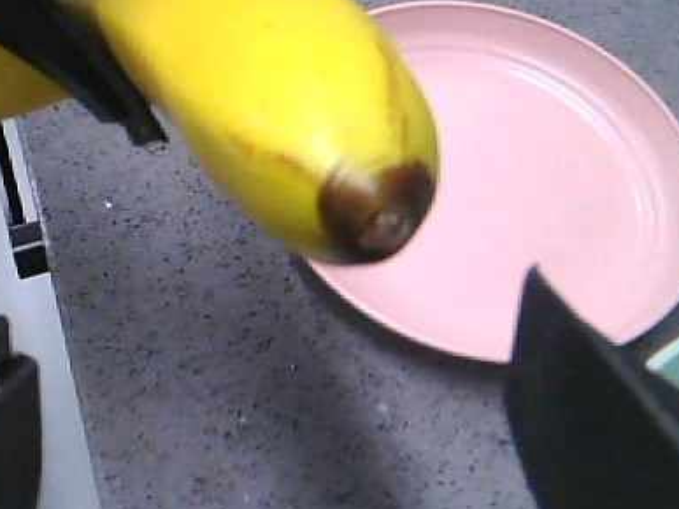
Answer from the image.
### Lateral offset direction of the plate near x=569, y=176 relative to the TCP: left or right? Reply in plain English.
The lateral correction needed for the plate near x=569, y=176 is to the right.

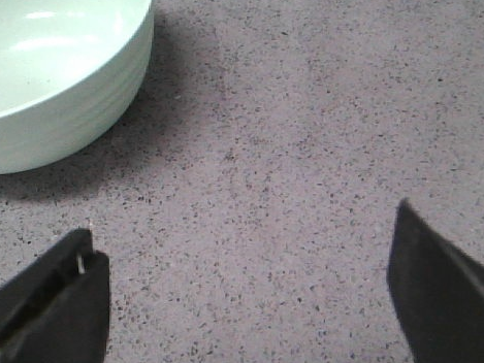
### Lateral offset direction of the bowl near x=30, y=12 relative to the TCP: left or right? Reply in plain English.
The lateral correction needed for the bowl near x=30, y=12 is to the left.

